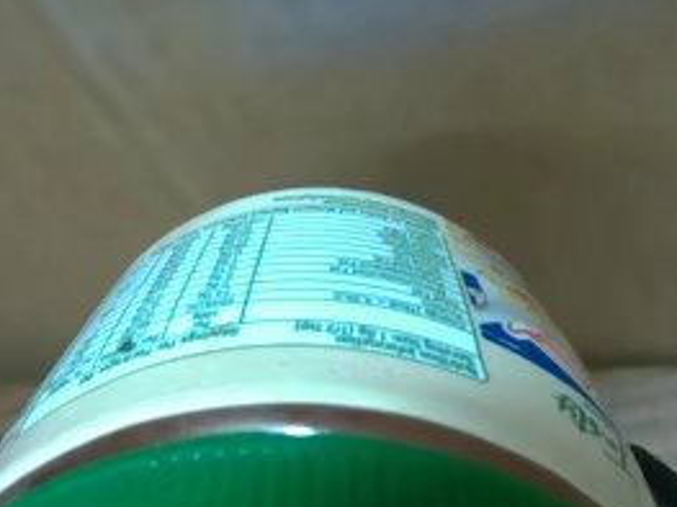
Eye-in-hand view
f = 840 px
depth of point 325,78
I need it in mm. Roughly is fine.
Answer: 165 mm
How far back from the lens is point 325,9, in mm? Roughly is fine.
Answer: 149 mm
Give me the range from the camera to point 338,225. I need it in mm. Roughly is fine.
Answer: 96 mm
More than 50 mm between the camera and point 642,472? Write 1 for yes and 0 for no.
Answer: 1
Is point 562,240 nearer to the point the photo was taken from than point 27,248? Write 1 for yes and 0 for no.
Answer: 1
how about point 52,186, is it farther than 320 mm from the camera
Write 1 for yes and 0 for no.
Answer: 0
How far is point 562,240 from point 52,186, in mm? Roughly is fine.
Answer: 128 mm
